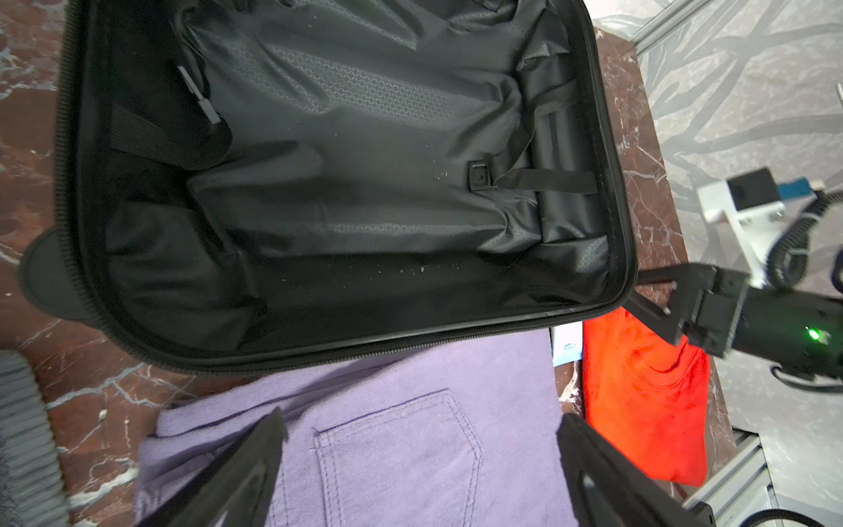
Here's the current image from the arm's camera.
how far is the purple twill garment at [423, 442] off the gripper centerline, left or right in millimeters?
4 mm right
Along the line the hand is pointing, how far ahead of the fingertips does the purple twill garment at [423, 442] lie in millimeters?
93 mm
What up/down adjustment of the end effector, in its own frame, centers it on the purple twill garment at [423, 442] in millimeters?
142 mm down
